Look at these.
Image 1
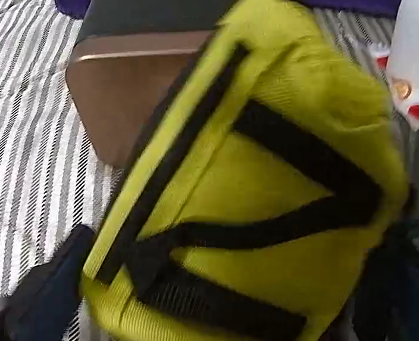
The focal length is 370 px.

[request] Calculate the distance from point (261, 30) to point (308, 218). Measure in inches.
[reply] 2.0 in
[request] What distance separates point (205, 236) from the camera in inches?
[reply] 3.7 in
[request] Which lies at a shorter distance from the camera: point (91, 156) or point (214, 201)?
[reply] point (214, 201)
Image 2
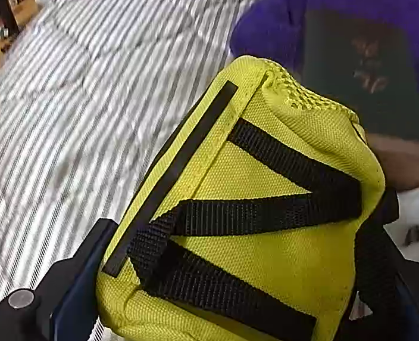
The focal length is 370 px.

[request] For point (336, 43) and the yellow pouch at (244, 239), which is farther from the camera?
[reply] point (336, 43)
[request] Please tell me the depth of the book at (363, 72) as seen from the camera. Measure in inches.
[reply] 7.8 in
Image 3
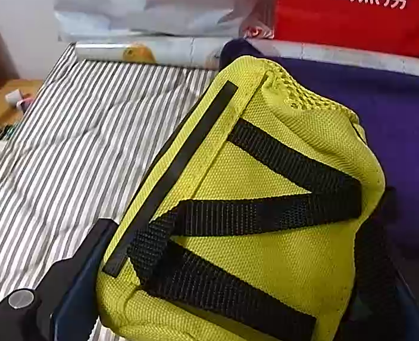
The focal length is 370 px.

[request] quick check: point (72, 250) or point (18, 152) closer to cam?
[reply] point (72, 250)
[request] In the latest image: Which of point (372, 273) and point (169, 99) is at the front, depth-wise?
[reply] point (372, 273)
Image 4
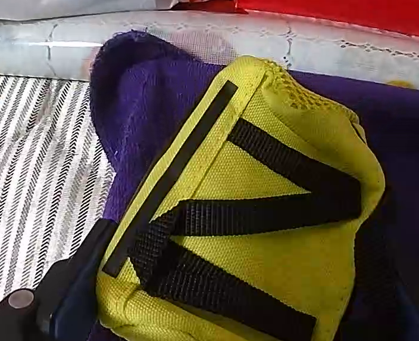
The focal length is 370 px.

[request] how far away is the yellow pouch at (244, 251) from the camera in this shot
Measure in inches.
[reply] 3.8 in
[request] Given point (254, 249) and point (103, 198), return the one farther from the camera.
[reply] point (103, 198)
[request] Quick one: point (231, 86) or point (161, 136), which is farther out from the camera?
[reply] point (161, 136)
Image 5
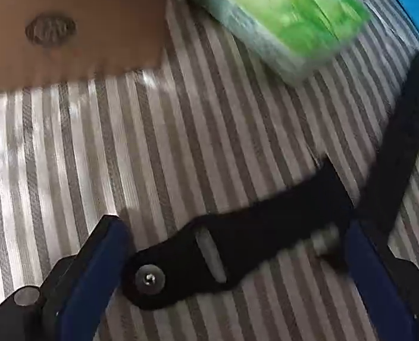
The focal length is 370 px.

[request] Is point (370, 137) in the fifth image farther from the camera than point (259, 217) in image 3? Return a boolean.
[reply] true
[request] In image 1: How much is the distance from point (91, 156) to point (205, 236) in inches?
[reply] 3.5 in
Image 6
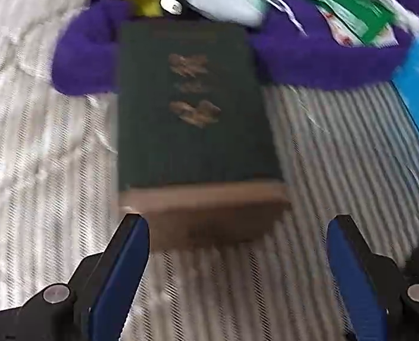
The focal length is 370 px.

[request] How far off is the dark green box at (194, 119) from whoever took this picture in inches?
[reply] 6.8 in
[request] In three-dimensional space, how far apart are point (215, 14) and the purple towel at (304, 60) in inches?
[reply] 3.0 in
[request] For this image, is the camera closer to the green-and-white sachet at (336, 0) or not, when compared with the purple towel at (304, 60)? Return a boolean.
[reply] false
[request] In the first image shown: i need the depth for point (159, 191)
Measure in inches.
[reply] 3.6 in
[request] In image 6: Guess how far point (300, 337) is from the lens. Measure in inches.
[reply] 7.5 in
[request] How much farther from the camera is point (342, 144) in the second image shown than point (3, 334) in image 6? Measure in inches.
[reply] 1.5 in
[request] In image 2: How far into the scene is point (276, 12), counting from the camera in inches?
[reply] 10.6 in
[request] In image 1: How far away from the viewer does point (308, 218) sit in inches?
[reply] 3.7 in
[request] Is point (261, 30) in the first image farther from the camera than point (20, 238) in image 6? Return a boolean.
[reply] false
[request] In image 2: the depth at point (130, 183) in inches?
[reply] 9.3 in
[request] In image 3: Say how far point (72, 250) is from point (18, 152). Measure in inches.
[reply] 5.4 in
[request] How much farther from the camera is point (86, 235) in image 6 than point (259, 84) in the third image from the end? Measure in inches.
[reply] 3.5 in
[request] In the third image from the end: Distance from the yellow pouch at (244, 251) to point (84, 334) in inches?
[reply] 1.9 in
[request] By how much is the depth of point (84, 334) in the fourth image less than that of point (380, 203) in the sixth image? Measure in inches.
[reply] 5.9 in
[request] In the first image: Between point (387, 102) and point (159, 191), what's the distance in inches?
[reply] 2.5 in
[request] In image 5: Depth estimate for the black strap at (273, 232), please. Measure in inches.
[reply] 5.2 in
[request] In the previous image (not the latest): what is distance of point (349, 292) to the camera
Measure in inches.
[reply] 5.1 in
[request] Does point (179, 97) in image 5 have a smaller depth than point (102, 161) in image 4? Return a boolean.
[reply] true
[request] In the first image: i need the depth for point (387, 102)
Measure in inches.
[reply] 3.5 in
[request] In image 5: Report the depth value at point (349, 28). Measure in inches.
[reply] 5.7 in
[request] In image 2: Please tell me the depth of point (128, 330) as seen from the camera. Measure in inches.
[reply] 3.5 in
